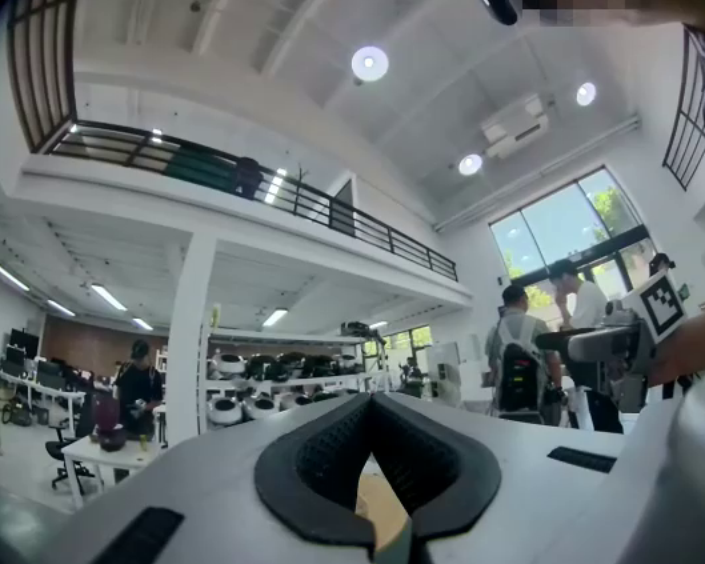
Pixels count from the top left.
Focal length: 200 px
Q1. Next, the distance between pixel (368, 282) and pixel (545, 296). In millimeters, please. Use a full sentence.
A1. The vector from pixel (368, 282) to pixel (545, 296) has a length of 4003 millimeters.

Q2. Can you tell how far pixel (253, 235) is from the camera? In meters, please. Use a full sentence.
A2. From where the picture was taken, pixel (253, 235) is about 1.801 meters away.

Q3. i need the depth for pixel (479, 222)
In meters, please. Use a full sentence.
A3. Pixel (479, 222) sits 4.782 meters from the camera.

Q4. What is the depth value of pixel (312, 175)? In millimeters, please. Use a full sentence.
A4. Seen from the camera, pixel (312, 175) lies at a depth of 4850 millimeters.

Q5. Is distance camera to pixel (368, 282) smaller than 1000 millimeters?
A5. No

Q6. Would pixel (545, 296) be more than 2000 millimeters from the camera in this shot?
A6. Yes

